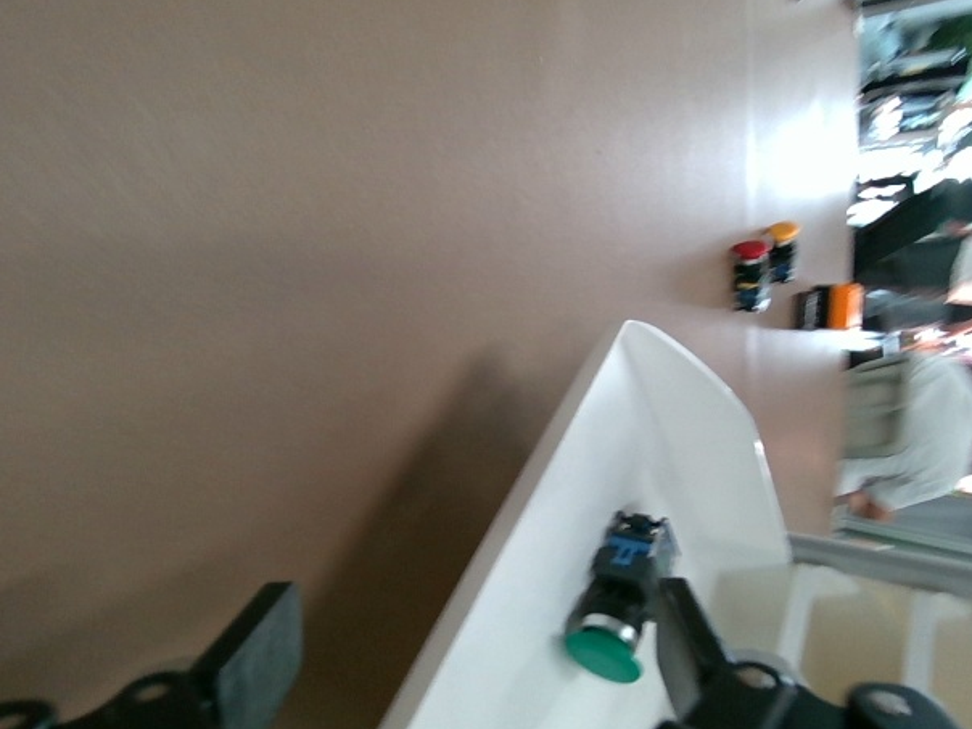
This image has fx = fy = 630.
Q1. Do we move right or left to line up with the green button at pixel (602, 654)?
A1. right

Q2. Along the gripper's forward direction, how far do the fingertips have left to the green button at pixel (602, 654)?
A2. 13.0 centimeters

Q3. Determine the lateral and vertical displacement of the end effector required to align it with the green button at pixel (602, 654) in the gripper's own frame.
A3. right 5.0 centimeters / down 9.3 centimeters

